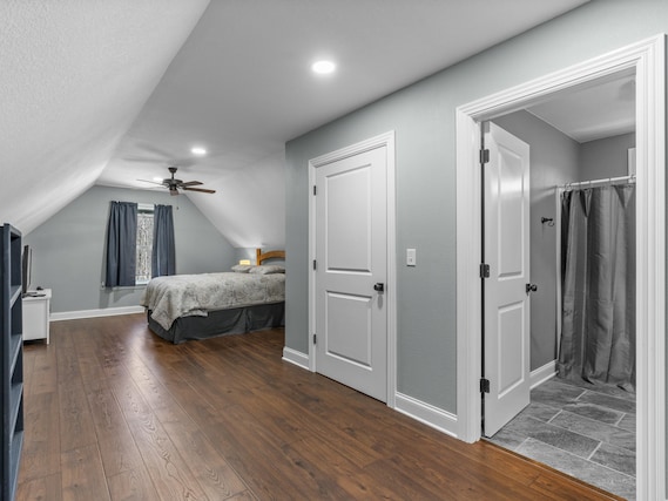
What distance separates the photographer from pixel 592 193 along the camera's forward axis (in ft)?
11.1

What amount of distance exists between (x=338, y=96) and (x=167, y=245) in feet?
18.2

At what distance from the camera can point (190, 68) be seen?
2.28 m

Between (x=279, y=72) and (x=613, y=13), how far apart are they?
176 centimetres

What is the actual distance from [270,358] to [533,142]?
3327 mm

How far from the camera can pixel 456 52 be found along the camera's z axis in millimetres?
2157

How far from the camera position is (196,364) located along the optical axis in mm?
3712

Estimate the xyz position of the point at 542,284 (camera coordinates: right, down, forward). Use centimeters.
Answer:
(191, 31, 337)

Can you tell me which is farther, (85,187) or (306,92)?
(85,187)

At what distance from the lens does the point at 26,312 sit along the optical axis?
14.1ft

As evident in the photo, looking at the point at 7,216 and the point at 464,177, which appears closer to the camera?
the point at 464,177

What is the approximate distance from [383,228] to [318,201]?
2.87 ft

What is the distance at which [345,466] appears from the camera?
1.97 metres

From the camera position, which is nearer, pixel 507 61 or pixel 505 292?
pixel 507 61

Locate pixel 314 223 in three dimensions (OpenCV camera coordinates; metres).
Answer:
(-0.20, -0.26, 3.47)

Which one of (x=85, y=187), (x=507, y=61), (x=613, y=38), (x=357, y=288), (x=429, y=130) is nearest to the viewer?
(x=613, y=38)

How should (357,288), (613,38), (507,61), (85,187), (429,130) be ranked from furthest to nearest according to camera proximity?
(85,187), (357,288), (429,130), (507,61), (613,38)

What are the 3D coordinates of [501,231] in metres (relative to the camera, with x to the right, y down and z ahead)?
(1.11, -0.13, 2.44)

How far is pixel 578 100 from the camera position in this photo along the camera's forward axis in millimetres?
2893

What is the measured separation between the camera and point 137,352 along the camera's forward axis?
4108mm

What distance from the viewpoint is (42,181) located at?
2620 millimetres

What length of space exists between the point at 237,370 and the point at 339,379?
3.52 feet

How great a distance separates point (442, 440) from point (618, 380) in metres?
2.03
